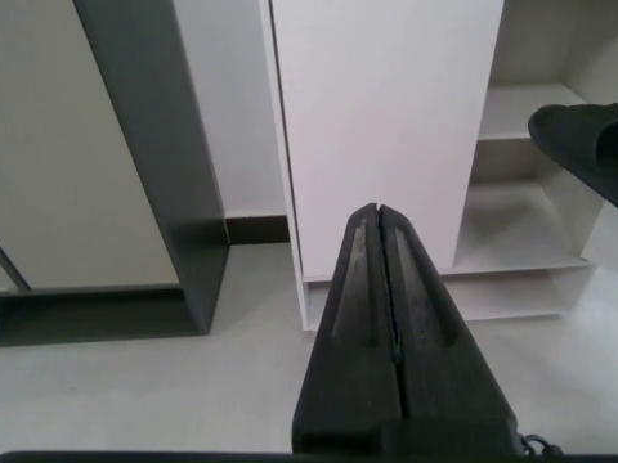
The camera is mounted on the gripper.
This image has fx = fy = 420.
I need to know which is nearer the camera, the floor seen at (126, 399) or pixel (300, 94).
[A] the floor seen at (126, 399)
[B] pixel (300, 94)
B
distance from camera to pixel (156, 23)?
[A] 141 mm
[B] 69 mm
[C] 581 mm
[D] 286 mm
C
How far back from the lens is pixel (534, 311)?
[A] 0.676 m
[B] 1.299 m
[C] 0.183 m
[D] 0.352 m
A
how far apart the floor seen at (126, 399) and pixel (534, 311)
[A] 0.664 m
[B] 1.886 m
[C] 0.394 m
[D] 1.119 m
A
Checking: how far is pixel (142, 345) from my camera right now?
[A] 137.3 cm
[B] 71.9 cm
B
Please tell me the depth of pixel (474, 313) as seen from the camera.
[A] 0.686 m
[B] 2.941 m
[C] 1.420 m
A
